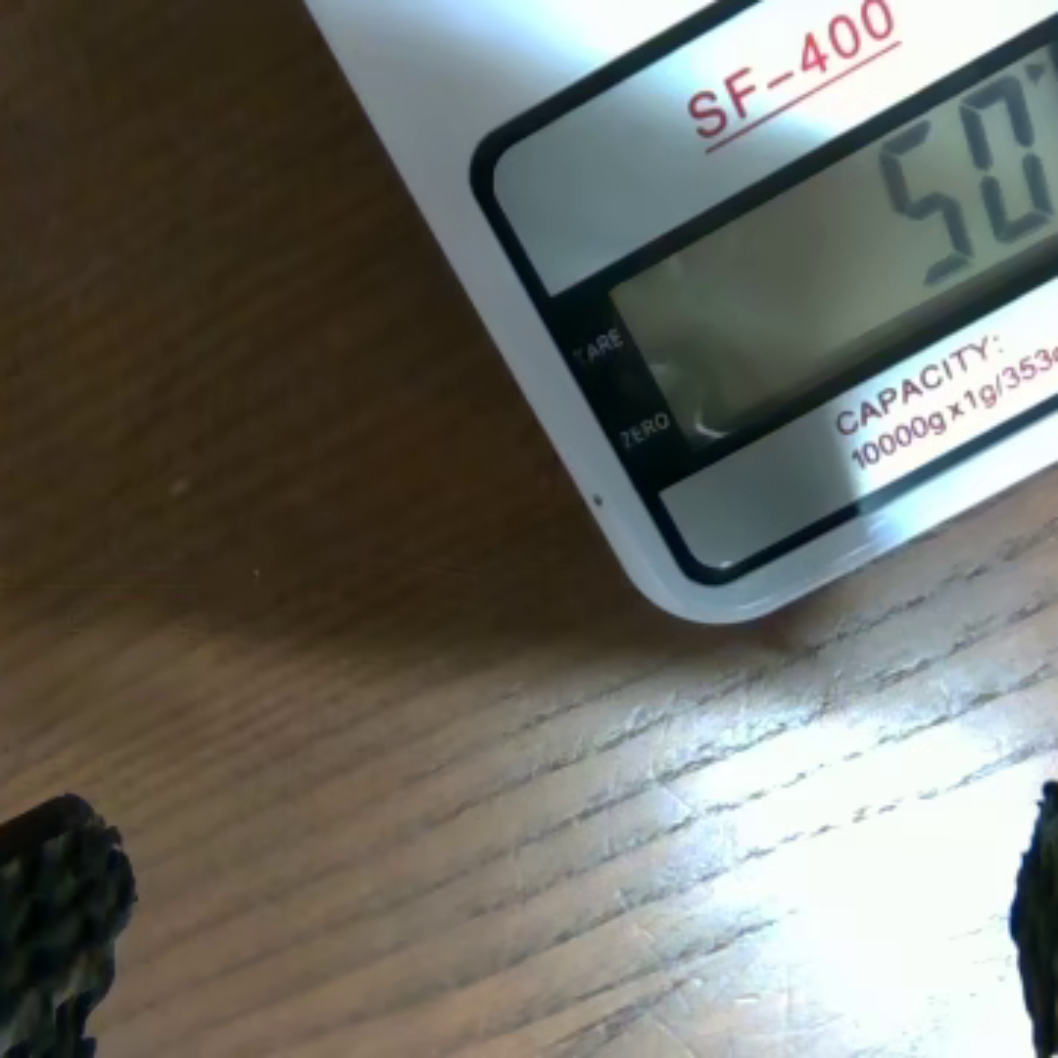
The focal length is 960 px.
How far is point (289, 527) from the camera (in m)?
0.13
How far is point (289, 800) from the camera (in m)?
0.14
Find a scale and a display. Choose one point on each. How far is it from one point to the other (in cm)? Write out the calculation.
Scale: pixel (862, 239), depth ≈ 10.2 cm
Display: pixel (962, 201), depth ≈ 10.2 cm
Difference in the image plane ≈ 1.1 cm
Depth difference = 10.2 - 10.2 = 0.0 cm
Total distance = √(difference in the image plane² + depth difference²) = √(1.1² + 0.0²) = 1.1 cm
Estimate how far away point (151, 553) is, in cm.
12.9
